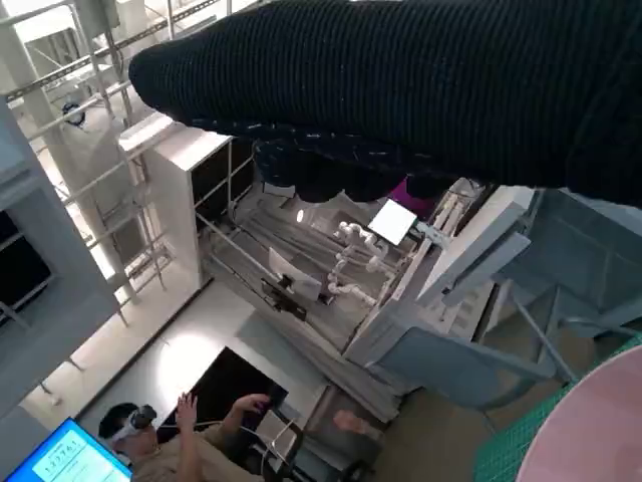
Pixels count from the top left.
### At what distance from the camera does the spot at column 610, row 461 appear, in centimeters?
30.4 cm.

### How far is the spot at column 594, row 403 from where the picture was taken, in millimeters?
300 mm.

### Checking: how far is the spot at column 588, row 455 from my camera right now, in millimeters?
306 mm.

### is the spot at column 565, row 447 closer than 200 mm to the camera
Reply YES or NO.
NO.

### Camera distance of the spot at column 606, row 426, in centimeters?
30.2 cm.

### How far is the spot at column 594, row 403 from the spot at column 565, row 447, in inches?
1.6 in.

